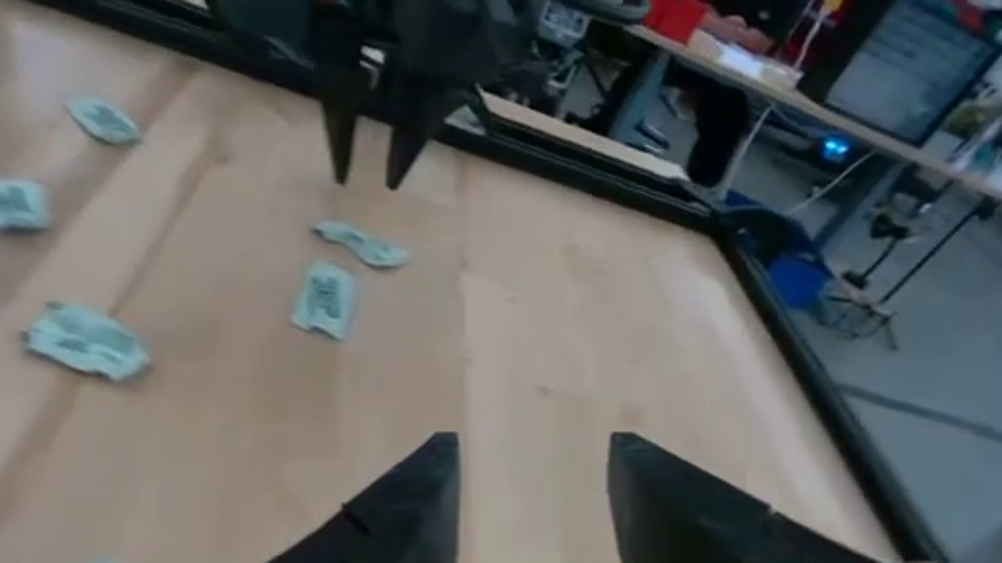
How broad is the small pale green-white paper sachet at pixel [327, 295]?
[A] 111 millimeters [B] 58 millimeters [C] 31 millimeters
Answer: C
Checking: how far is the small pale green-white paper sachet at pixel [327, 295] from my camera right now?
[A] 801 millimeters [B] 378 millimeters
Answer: B
